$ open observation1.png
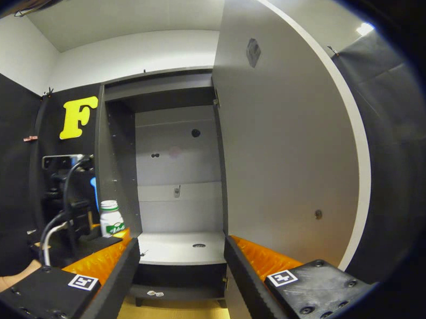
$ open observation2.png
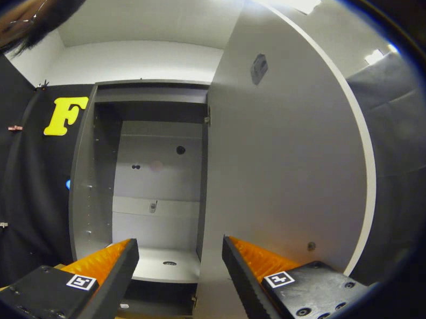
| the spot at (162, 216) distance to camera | 0.642 meters |
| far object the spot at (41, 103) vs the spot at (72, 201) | The spot at (41, 103) |
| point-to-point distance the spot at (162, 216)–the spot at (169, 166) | 0.239 meters |
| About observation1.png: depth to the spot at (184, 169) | 0.719 meters |
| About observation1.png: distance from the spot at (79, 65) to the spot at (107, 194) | 1.212 meters |
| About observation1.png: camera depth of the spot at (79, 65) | 0.811 meters |
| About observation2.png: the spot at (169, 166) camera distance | 0.697 meters |
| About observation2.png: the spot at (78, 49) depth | 0.809 meters |
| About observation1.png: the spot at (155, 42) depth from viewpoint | 1.011 meters |
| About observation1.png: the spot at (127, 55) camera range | 0.925 meters |
